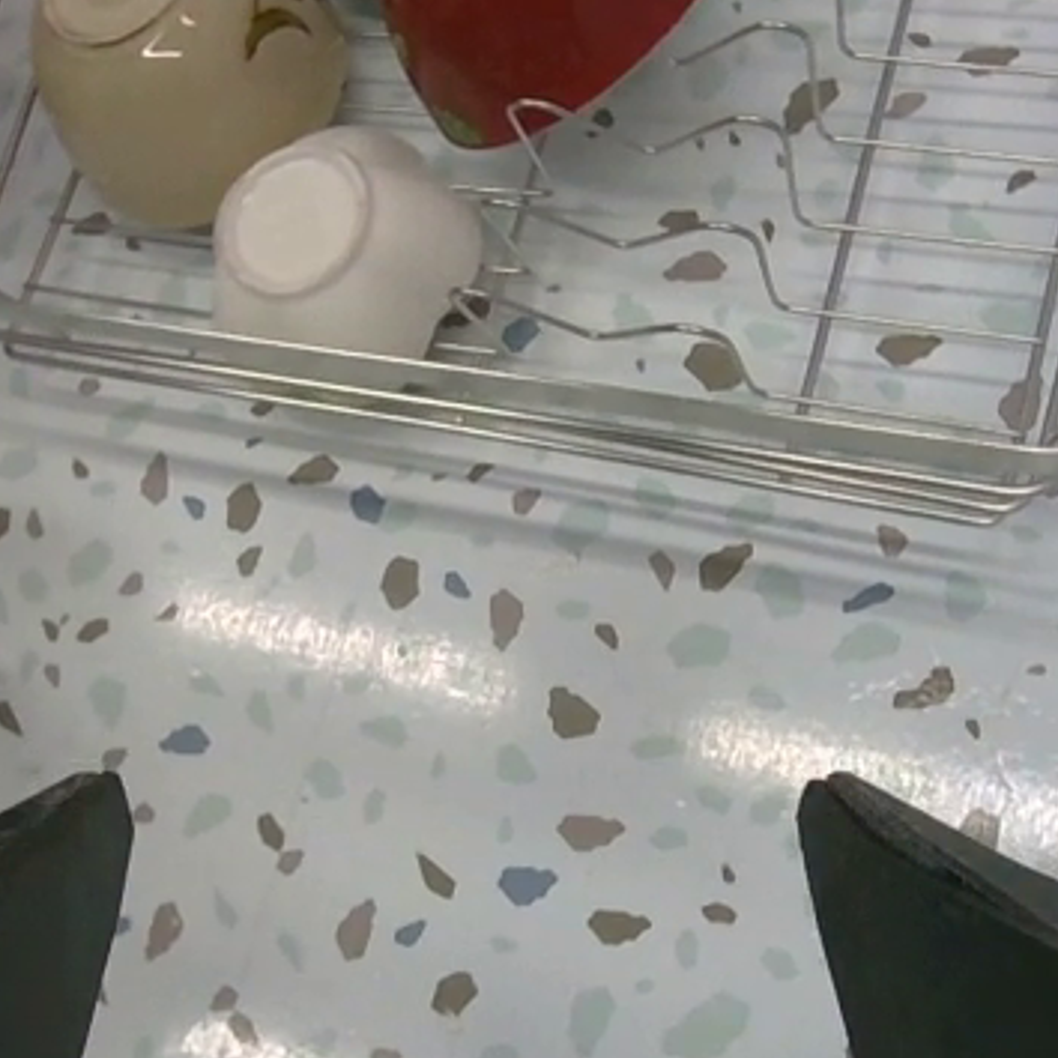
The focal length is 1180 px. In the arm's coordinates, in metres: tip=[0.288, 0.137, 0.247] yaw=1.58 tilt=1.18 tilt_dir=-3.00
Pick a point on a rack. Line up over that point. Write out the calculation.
Rack: pixel (927, 255)
Where the gripper would land: (687, 923)
Offset right in the picture ≈ 0.091 m
Offset up in the picture ≈ 0.212 m
Picture right, in the arm's axes = (cos(yaw), sin(yaw)) = (cos(1.58), sin(1.58)) = (-0.009, 1.000)
Picture up, in the arm's axes = (-sin(yaw), cos(yaw)) = (-1.000, -0.009)
Move = offset right × picture right + offset up × picture up = 0.091 × (-0.009, 1.000) + 0.212 × (-1.000, -0.009) = (-0.213, 0.089) m
Target = tip + move = (0.288, 0.137) + (-0.213, 0.089) = (0.075, 0.226) m
Length of the move = √((-0.213)² + 0.089²) = 0.231 m
Lined up before the move (within 0.02 m)? 0.231 ≥ 0.02, so no
